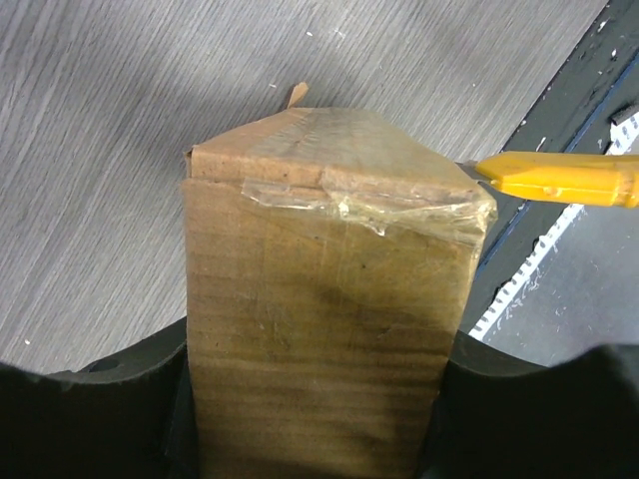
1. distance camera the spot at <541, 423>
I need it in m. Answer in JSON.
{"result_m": 0.046}
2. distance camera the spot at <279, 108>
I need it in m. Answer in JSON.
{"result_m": 0.227}
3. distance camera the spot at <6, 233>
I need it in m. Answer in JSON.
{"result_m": 0.199}
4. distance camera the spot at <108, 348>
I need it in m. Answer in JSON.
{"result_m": 0.244}
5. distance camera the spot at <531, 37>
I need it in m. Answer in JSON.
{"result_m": 0.272}
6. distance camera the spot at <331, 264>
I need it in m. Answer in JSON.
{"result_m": 0.070}
